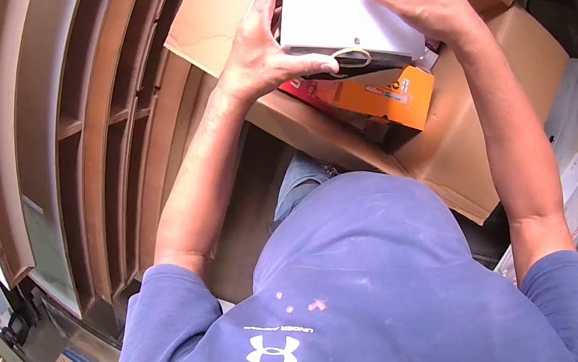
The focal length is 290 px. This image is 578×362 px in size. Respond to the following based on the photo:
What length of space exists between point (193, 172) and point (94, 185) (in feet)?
1.398

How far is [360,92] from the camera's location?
0.520m

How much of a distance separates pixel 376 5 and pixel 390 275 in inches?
11.08

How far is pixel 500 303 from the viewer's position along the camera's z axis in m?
0.197

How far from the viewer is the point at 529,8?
0.718 m

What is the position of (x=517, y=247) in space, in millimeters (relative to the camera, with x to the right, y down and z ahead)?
(264, 84, 258)

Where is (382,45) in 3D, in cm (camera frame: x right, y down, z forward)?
(9.9, -14.6, 27.9)

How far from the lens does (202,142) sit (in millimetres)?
331

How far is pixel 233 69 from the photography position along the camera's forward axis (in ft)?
1.003

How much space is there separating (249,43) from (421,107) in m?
0.424

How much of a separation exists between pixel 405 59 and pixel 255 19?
0.569 ft

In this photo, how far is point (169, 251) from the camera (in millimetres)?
348

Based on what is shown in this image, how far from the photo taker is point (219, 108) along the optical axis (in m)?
0.319

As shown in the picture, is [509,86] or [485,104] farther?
[485,104]

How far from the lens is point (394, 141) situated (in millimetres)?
748

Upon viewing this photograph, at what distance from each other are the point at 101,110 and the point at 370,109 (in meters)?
0.549

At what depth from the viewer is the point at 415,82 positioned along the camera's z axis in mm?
540

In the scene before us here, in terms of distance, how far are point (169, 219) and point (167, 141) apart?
45.4 centimetres

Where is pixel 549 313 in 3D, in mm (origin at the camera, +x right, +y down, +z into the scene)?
(225, 126, 160)
